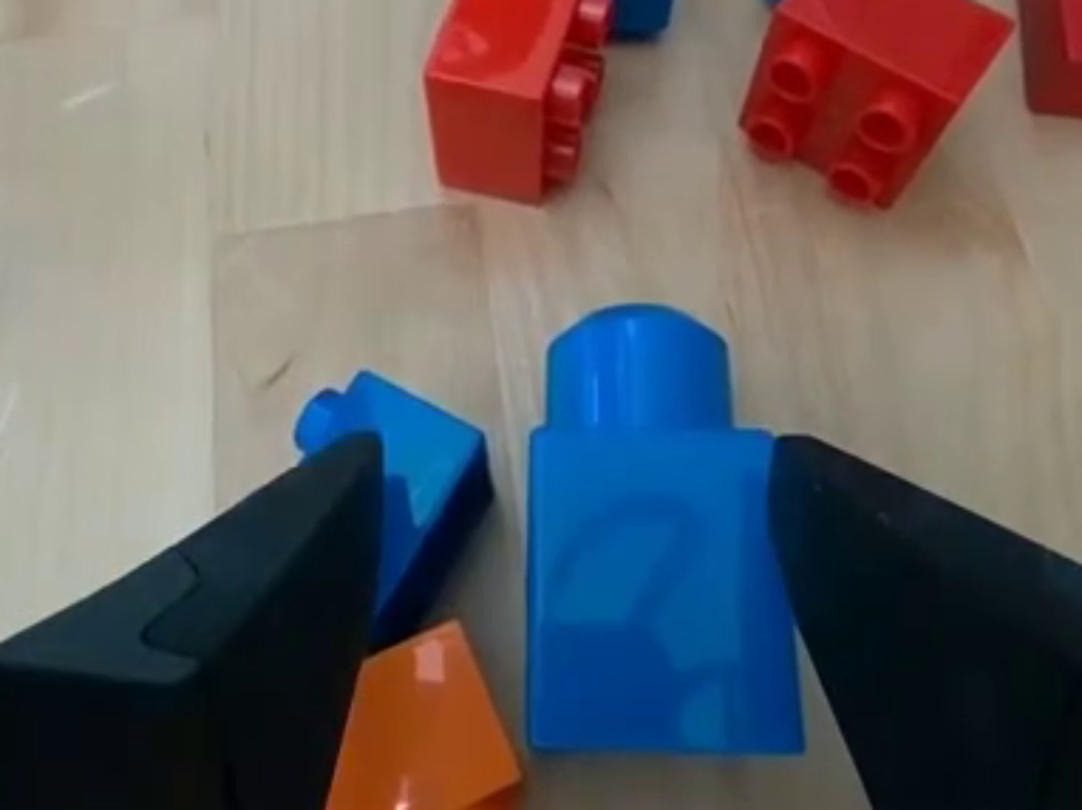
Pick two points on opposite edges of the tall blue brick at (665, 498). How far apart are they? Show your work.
Physical size ≈ 5.6 cm
Endpoints: (663, 750), (668, 308)
Size in the image = √((668 − 663)² + (750 − 308)²) = 442 px
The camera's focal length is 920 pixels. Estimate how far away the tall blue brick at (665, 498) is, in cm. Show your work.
Depth = focal length × physical size ÷ size in the image = 920 × 5.6 ÷ 442 = 11.7 cm
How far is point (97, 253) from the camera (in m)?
0.16
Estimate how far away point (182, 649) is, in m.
0.06
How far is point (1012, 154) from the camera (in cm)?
16.5
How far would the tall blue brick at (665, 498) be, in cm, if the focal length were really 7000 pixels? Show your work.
Depth = focal length × physical size ÷ size in the image = 7000 × 5.6 ÷ 442 = 88.7 cm
